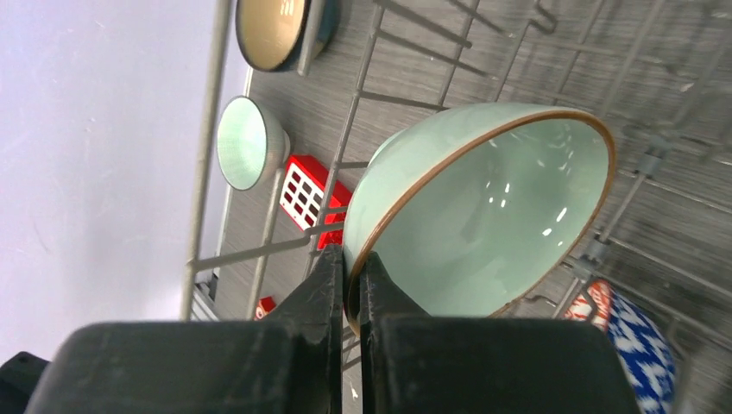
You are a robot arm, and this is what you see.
Give the depth of the pale green bowl located at (483, 216) relative to the camera. Answer in a sentence.
Answer:
It's about 184 millimetres away.
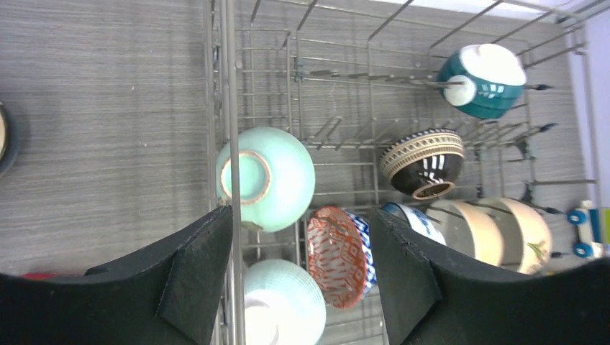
Give the depth of point (135, 245) relative to the camera. Answer in a sentence.
Answer:
It's about 370 millimetres away.
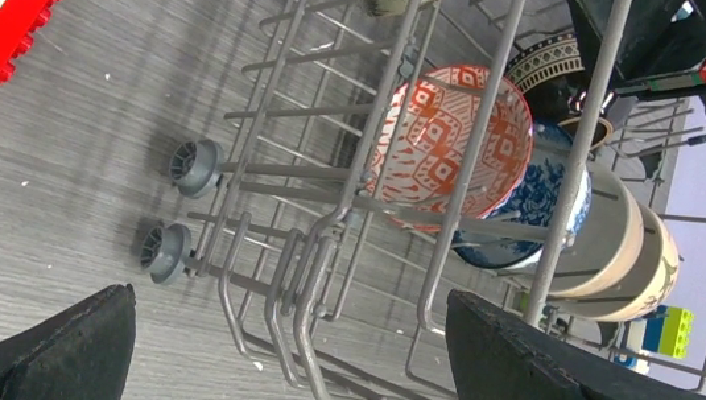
Give the depth of point (528, 86) relative to the camera. Answer in a sentence.
Answer:
It's about 472 millimetres away.
